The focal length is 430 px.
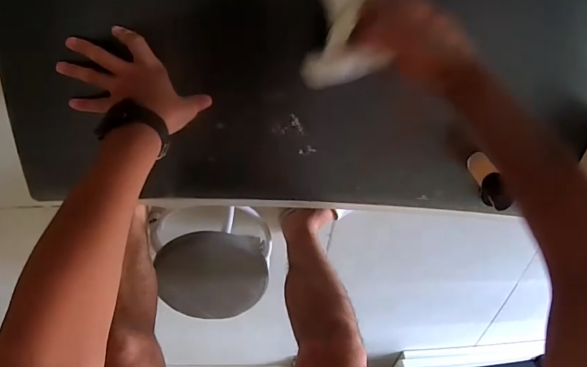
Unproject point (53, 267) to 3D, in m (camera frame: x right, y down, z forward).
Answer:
(-0.173, 0.056, 0.269)

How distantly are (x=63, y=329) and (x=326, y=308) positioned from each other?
1.789 feet

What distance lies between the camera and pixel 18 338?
0.227 metres

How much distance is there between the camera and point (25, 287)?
10.14 inches

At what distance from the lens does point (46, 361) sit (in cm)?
22.6

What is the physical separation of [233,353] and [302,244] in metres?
0.846

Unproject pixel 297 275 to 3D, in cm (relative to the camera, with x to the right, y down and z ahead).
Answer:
(0.9, 19.0, 86.9)

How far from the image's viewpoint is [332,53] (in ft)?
1.497

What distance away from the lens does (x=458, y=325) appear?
5.078ft

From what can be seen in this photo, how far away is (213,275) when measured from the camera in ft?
3.068

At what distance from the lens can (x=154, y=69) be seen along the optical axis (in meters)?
0.454

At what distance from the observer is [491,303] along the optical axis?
5.082ft

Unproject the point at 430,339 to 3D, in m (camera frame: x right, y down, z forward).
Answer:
(0.556, 0.592, 1.553)

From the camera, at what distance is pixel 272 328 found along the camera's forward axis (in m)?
1.509

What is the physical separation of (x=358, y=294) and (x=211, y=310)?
689 mm
